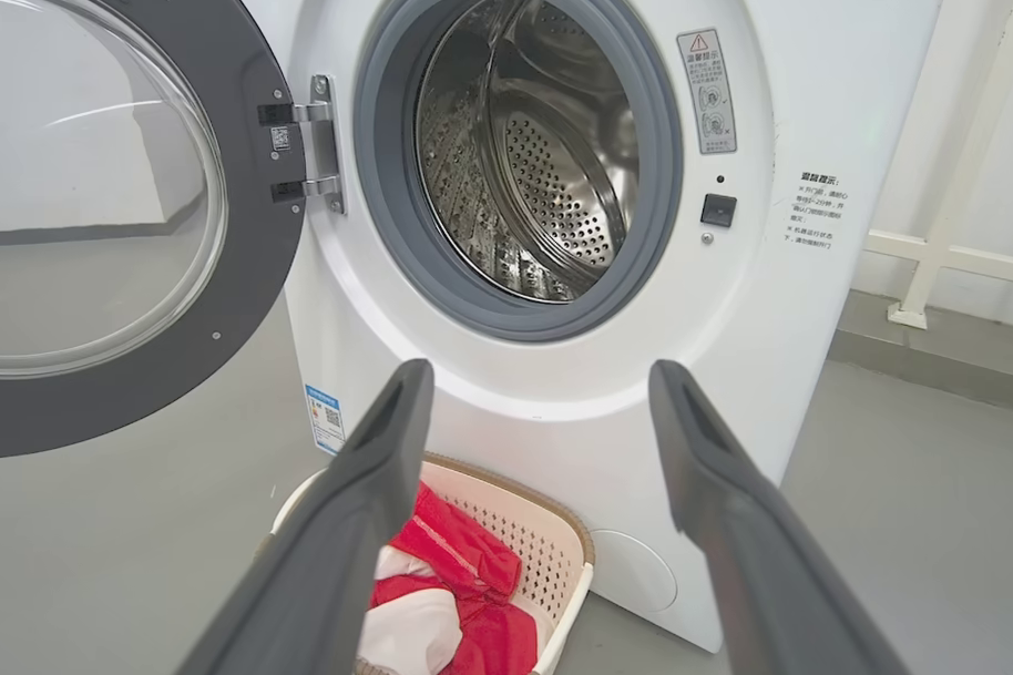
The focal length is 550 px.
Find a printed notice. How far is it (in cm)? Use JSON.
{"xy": [703, 57], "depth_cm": 36.7}
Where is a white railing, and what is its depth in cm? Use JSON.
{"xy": [939, 256], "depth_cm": 106.8}
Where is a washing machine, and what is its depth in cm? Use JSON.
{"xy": [520, 120], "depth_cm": 86.1}
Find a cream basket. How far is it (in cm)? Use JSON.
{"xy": [535, 524], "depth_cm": 59.3}
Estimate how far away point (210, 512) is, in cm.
74.3
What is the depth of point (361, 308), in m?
0.634
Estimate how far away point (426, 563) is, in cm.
57.0
